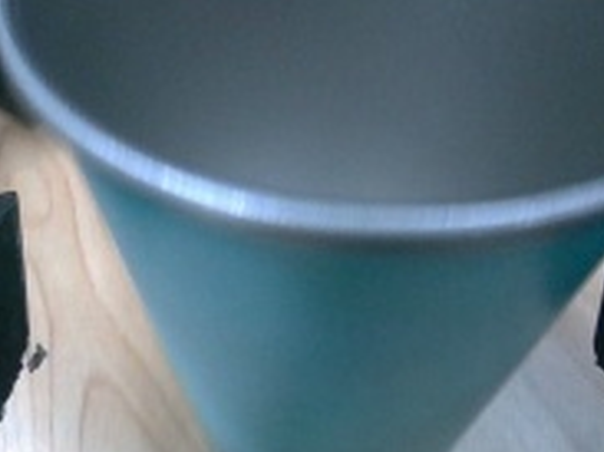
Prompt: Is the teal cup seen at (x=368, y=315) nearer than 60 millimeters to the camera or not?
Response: no

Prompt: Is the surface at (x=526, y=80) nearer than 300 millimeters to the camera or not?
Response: yes

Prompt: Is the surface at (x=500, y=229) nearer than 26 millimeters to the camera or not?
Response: no

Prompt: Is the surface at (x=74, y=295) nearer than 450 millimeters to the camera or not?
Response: yes

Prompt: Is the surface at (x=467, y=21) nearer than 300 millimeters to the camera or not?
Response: yes

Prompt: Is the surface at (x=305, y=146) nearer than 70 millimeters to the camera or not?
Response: no

